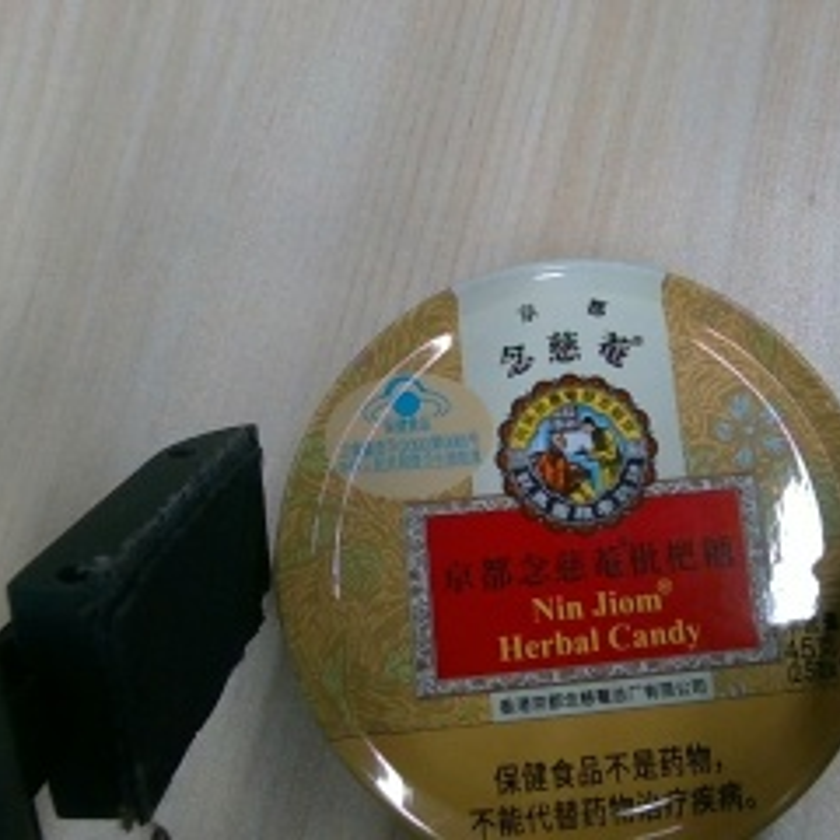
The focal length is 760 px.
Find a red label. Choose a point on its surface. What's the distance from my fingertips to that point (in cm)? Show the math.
Where the fingertips would meet: pixel (565, 470), depth ≈ 11.4 cm
Red label: pixel (628, 593), depth ≈ 8.6 cm
Ahead = object depth − fingertip depth = 8.6 − 11.4 = -2.8 cm
Right of the fingertips ≈ 0.5 cm
Down from the fingertips ≈ 1.2 cm
Total distance = √(ahead² + right² + down²) = √((-2.8)² + 0.5² + 1.2²) = 3.1 cm
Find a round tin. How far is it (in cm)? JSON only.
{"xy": [579, 568], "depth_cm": 8.7}
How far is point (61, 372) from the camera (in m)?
0.112
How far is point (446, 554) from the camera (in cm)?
8.6
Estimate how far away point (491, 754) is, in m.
0.083
